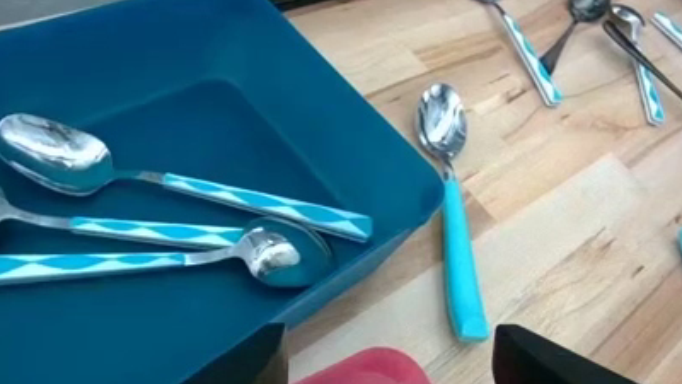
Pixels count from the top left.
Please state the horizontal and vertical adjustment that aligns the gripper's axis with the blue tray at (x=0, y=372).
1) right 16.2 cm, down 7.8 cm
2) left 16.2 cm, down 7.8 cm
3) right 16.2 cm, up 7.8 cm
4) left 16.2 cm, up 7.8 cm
2) left 16.2 cm, down 7.8 cm
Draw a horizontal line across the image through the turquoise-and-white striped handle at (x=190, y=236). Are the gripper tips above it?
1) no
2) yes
1) no
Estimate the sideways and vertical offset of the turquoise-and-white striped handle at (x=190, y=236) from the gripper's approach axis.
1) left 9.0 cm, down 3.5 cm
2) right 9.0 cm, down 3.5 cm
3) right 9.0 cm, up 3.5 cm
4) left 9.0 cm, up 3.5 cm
1) left 9.0 cm, down 3.5 cm
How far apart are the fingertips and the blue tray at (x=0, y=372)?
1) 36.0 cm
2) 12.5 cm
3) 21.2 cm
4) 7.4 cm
3) 21.2 cm
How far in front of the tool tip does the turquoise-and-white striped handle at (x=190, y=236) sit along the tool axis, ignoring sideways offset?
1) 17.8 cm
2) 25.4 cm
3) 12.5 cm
1) 17.8 cm
